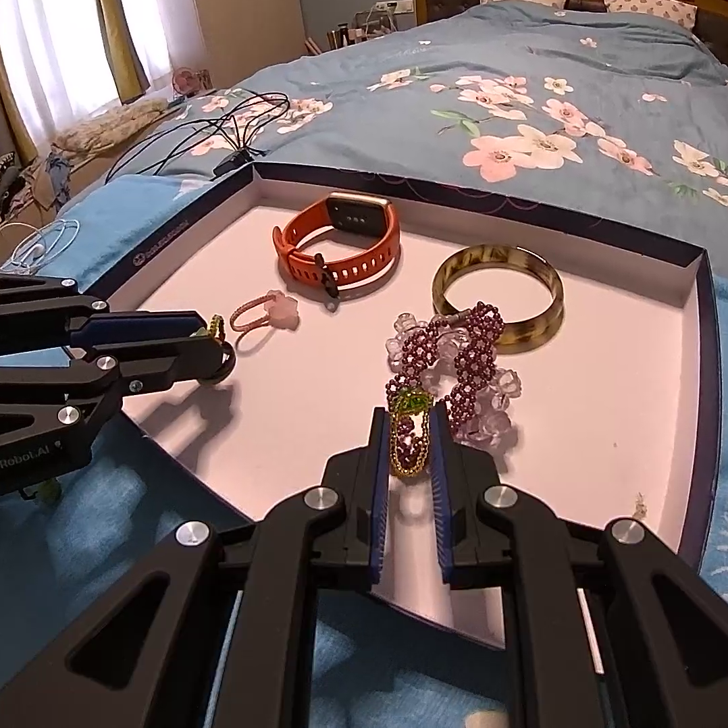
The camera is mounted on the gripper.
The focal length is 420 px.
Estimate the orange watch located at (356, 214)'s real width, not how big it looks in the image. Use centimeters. 6.5 cm
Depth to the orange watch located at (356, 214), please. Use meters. Approximately 0.229 m.
